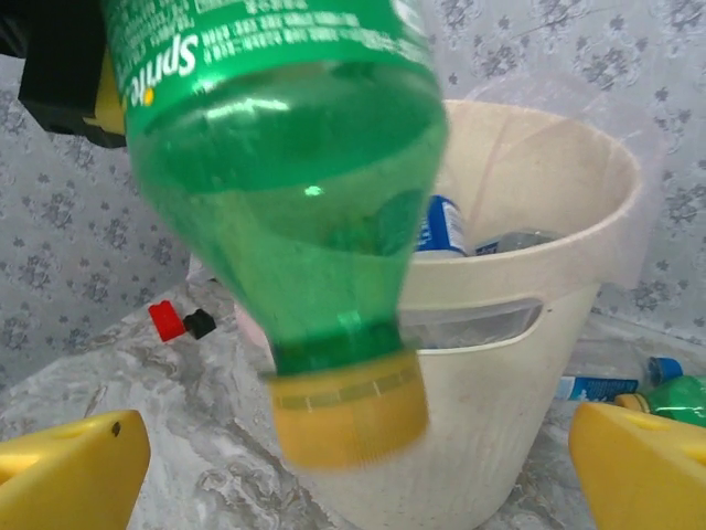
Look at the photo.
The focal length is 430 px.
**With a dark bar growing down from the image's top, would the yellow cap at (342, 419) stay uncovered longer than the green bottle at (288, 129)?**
Yes

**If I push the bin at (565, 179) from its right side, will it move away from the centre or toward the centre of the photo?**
Toward the centre

